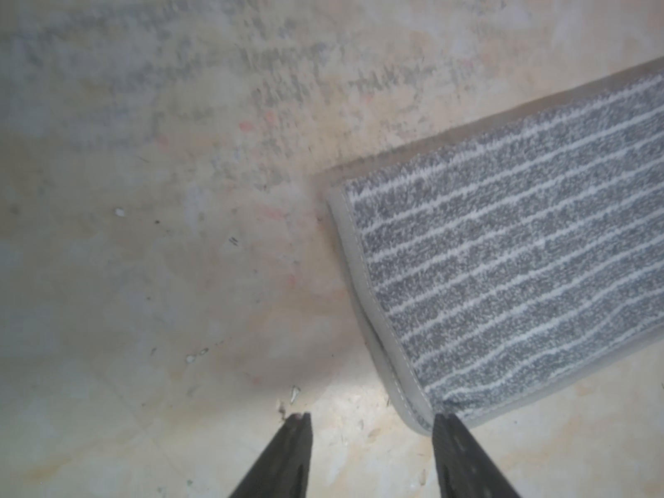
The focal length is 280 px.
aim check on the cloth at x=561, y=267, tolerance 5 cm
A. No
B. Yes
A
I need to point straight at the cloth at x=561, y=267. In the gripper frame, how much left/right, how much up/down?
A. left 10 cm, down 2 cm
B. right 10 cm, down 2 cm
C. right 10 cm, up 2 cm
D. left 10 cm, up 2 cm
C
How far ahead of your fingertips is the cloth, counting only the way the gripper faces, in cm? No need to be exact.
6 cm
